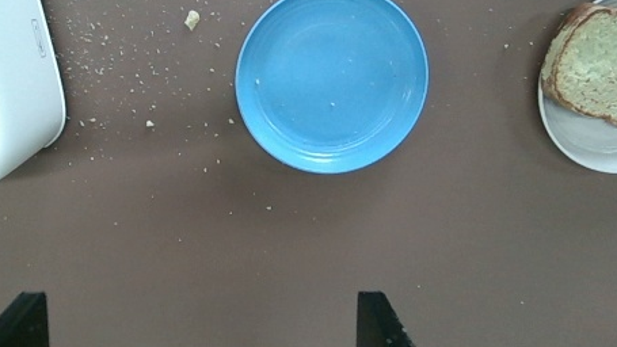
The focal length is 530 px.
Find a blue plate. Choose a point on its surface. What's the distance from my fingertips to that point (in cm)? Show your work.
Where the fingertips would meet: at (204, 303), depth ≈ 16.4 cm
Blue plate: at (331, 68), depth ≈ 55.4 cm
Ahead = object depth - fingertip depth = 55.4 - 16.4 = 39.0 cm
Right of the fingertips ≈ 10.9 cm
Down from the fingertips ≈ -10.0 cm
Distance = √(ahead² + right² + down²) = √(39.0² + 10.9² + (-10.0)²) = 41.7 cm
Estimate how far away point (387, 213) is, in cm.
59.6
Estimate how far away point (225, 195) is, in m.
0.592
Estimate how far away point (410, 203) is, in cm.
59.4
